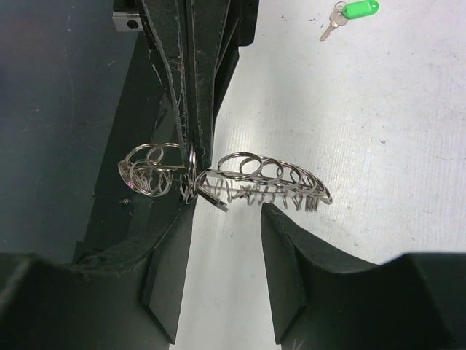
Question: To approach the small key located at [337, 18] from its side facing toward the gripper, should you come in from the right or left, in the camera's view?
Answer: left

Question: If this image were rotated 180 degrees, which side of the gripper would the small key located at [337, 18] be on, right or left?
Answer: left

